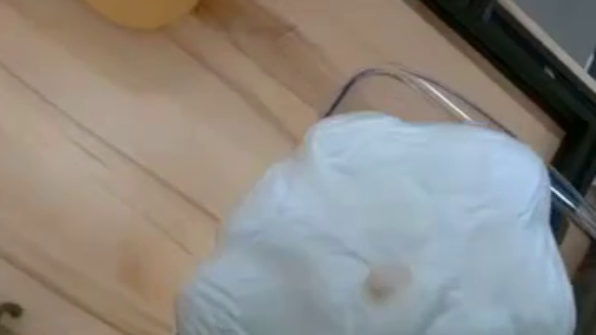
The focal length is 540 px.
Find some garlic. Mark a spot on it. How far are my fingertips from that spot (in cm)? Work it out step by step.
Where the fingertips would meet: at (363, 334), depth ≈ 10.9 cm
Garlic: at (379, 314), depth ≈ 6.9 cm
Forward = object depth − fingertip depth = 6.9 − 10.9 = -4.0 cm
Right of the fingertips ≈ -0.2 cm
Down from the fingertips ≈ -0.9 cm
Total distance = √(forward² + right² + down²) = √((-4.0)² + (-0.2)² + (-0.9)²) = 4.1 cm
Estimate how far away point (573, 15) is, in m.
1.432
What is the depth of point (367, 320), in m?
0.069
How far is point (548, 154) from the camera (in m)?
0.343
